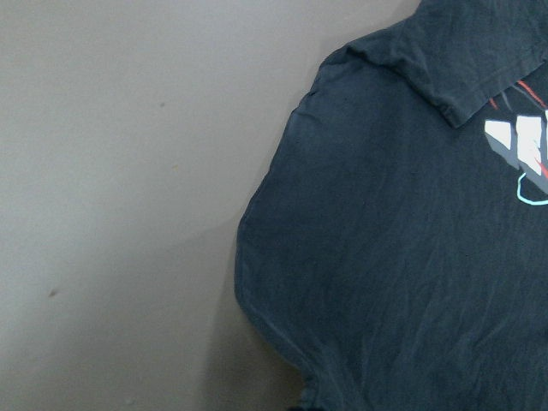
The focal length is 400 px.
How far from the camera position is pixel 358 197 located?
12.49 inches

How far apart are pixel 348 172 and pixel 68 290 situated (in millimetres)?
218

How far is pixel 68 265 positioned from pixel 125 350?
0.07m

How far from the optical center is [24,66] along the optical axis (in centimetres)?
26.6

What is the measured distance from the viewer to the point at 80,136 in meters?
0.27

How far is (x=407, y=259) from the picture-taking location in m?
0.32

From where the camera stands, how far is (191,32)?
30.7 centimetres

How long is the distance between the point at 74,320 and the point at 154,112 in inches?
5.87

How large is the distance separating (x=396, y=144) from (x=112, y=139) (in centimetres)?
22.5

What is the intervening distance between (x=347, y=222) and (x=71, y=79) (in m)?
0.22

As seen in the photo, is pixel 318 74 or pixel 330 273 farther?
pixel 318 74

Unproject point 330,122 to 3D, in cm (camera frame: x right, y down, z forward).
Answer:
(4.6, -7.1, 32.8)

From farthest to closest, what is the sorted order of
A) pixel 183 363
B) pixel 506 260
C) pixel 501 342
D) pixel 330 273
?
pixel 506 260
pixel 501 342
pixel 330 273
pixel 183 363

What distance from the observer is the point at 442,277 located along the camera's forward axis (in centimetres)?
32.4

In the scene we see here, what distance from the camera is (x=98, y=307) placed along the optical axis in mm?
253

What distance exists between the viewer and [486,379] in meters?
0.31

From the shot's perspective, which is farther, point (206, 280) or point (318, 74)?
point (318, 74)

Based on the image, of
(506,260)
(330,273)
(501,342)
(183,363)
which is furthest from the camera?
(506,260)

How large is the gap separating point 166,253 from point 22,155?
0.362 feet

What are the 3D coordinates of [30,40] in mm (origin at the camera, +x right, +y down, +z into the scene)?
(-167, -114, 271)

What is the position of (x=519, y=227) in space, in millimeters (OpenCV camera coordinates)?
(221, 18, 359)

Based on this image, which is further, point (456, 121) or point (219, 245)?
point (456, 121)

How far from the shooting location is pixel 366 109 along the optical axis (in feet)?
1.12
